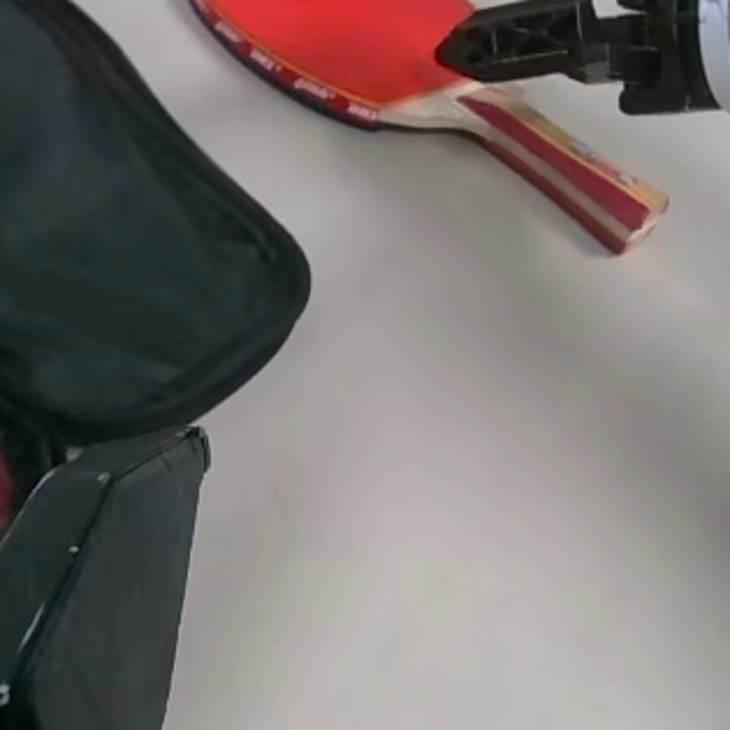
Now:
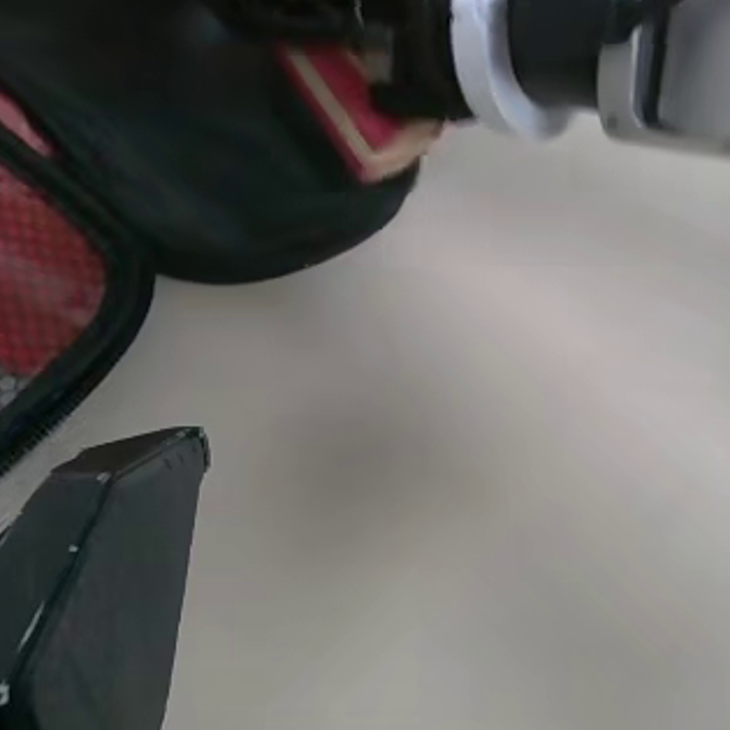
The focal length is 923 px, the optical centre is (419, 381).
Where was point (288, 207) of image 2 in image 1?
[188, 348]
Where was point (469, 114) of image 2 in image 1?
moved
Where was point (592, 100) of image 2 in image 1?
moved
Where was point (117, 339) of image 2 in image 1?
hidden
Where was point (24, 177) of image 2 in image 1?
out of view
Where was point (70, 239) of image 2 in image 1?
out of view
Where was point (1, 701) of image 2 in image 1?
on the gripper
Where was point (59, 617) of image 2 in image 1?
on the gripper
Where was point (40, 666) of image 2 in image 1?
on the gripper
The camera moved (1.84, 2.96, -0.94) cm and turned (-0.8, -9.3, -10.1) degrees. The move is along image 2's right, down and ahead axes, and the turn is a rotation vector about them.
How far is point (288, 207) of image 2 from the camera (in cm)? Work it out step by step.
Same point in image 1: (188, 348)
Lens distortion: small
With the camera's turn undone = (188, 348) rotated by (0.8, 9.3, 10.1) degrees = (352, 310)
Parallax in y = 310 − 207 = 103 px
Pixels from centre = 310 − 381 = -71 px
Depth = (focal length × move down − pixels from centre × move ahead) / parallax = (923 × 2.96 − (-71) × (-0.94)) / 103 = (2732.08 − 66.74) / 103 = 2665.34 / 103 = 25.9 cm
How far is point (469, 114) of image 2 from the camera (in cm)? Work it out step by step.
Same point in image 1: it moved, so can't triangulate
Depth by eye ≈ 22.6 cm
